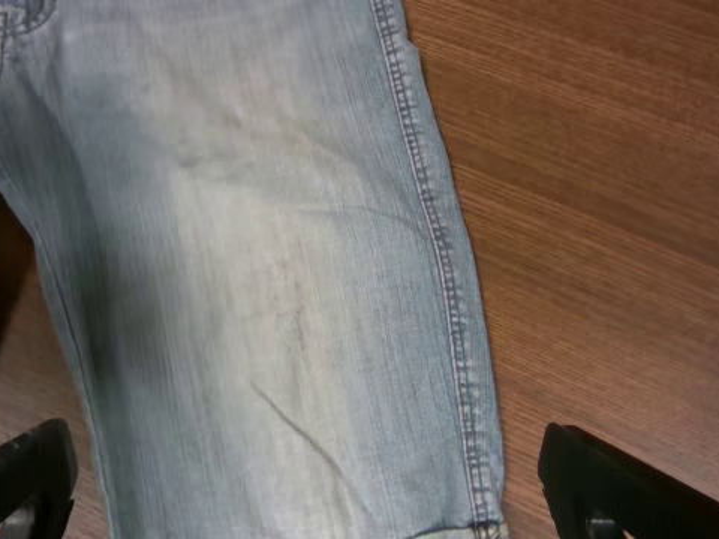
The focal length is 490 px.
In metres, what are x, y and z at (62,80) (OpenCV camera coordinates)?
(-0.179, -0.114, 0.276)

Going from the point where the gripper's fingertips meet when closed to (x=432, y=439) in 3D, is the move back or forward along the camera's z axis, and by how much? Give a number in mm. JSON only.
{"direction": "forward", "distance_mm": 152}

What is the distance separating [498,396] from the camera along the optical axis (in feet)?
0.822

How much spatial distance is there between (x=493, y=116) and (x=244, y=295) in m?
0.167

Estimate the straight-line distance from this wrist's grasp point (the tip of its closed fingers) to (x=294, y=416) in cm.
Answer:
16.1

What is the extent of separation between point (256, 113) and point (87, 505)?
0.231 meters

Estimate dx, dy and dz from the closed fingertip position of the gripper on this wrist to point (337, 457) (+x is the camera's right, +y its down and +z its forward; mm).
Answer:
(-3, 60, 151)

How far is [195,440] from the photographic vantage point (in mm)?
246

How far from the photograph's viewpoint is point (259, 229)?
0.862ft

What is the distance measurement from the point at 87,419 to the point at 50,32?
0.234 meters

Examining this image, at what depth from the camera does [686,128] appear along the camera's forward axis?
270 millimetres

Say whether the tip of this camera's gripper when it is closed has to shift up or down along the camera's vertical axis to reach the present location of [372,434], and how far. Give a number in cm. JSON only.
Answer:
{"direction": "down", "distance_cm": 4.9}

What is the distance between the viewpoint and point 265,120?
10.70 inches

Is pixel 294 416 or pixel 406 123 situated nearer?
pixel 294 416

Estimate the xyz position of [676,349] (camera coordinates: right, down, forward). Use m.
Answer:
(0.156, 0.040, 0.254)

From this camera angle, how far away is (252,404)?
0.249m

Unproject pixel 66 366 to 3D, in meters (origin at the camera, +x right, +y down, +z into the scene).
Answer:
(-0.160, 0.053, 0.252)

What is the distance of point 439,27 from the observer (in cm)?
28.0

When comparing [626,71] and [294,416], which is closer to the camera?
[294,416]

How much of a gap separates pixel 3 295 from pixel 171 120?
0.138 m

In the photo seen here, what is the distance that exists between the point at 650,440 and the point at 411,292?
5.32 inches

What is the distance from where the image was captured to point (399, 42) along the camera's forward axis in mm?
278

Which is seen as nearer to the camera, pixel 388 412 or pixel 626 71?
pixel 388 412

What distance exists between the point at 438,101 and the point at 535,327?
13.2 centimetres

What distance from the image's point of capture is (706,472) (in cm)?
24.5
